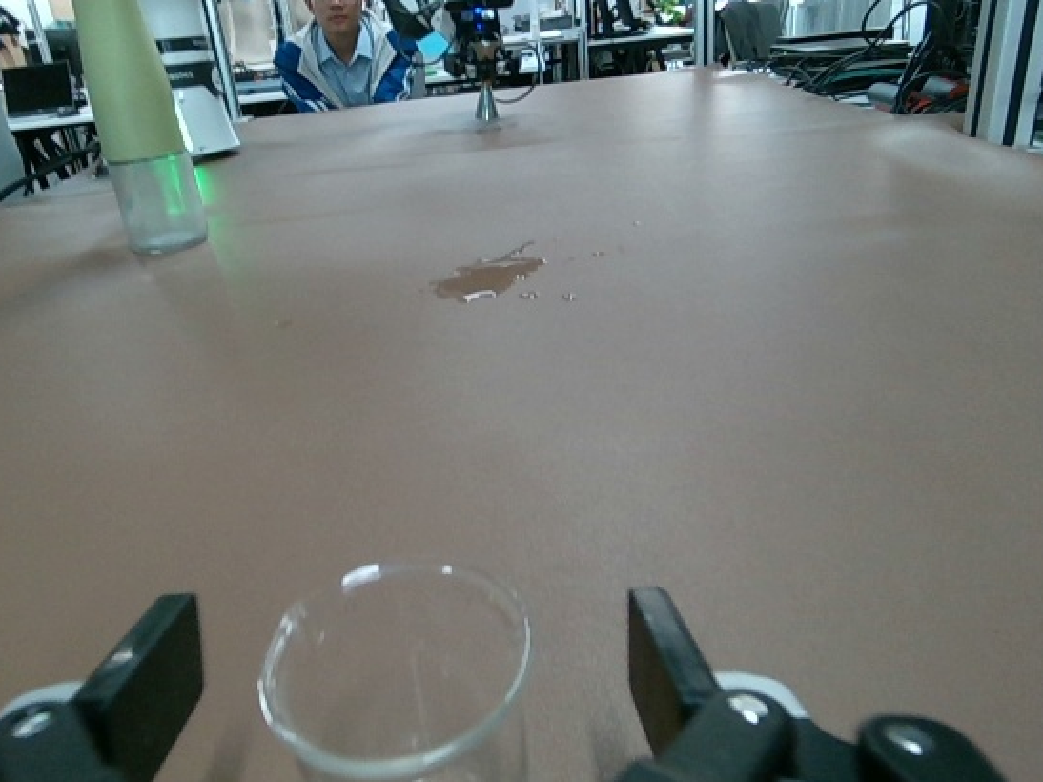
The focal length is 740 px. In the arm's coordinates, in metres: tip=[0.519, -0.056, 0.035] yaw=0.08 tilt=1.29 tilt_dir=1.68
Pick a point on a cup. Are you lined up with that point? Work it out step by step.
Cup: at (391, 681)
Spot straight below the gripper: (440, 743)
Offset right in the picture: about -0.013 m
Offset up in the picture: about 0.020 m
Picture right, in the arm's axes = (cos(yaw), sin(yaw)) = (cos(0.08), sin(0.08)) = (0.997, 0.080)
Picture up, in the arm's axes = (-sin(yaw), cos(yaw)) = (-0.080, 0.997)
Move = offset right * picture right + offset up * picture up = -0.013 * (0.997, 0.080) + 0.020 * (-0.080, 0.997) = (-0.015, 0.019) m
Goal = tip + move = (0.519, -0.056) + (-0.015, 0.019) = (0.504, -0.037) m
Distance to move = sqrt((-0.015)^2 + 0.019^2) = 0.024 m
Lined up (within 0.02 m)? 0.024 >= 0.02, so no
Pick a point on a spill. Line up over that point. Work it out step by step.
Spill: at (485, 279)
Spot straight below the gripper: (440, 743)
Offset right in the picture: about 0.024 m
Offset up in the picture: about 0.351 m
Picture right, in the arm's axes = (cos(yaw), sin(yaw)) = (cos(0.08), sin(0.08)) = (0.997, 0.080)
Picture up, in the arm's axes = (-sin(yaw), cos(yaw)) = (-0.080, 0.997)
Move = offset right * picture right + offset up * picture up = 0.024 * (0.997, 0.080) + 0.351 * (-0.080, 0.997) = (-0.004, 0.352) m
Goal = tip + move = (0.519, -0.056) + (-0.004, 0.352) = (0.515, 0.296) m
Distance to move = sqrt((-0.004)^2 + 0.352^2) = 0.352 m
Lined up to begin with (within 0.02 m)? 0.352 >= 0.02, so no
